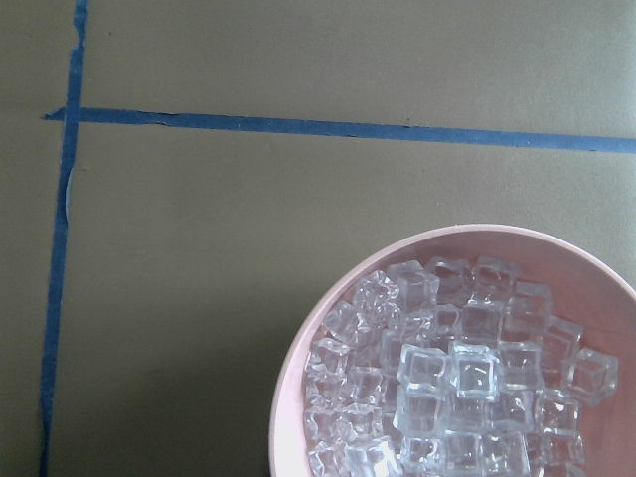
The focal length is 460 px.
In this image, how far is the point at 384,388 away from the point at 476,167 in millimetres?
165

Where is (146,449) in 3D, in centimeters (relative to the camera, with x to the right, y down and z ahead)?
(-11.6, 14.3, 30.9)

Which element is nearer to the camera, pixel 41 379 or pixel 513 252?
pixel 513 252

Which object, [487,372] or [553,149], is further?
[553,149]

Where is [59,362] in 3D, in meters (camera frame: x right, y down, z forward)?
(-0.176, 0.085, 0.310)

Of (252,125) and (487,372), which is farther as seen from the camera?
(252,125)

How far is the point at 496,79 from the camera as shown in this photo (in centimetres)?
32.4

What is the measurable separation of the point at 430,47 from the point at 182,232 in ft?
0.711

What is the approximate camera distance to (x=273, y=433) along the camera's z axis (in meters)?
0.212

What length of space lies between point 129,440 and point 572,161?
361mm

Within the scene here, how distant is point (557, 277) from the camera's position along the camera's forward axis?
0.253 metres

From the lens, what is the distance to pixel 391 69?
0.323m

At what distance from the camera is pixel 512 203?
1.054 feet

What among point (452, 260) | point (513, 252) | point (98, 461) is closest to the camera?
point (513, 252)

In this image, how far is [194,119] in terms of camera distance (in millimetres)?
318

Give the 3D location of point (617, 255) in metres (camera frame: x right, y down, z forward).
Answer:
(0.209, 0.013, 0.322)

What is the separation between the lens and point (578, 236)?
1.055 ft

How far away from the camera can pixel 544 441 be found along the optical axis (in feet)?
0.861

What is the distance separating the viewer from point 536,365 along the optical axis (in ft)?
0.855

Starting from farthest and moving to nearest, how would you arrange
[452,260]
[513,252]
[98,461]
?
[98,461], [452,260], [513,252]

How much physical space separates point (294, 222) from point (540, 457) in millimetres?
206

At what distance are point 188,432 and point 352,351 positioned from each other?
5.26 inches

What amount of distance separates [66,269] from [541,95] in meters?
0.351
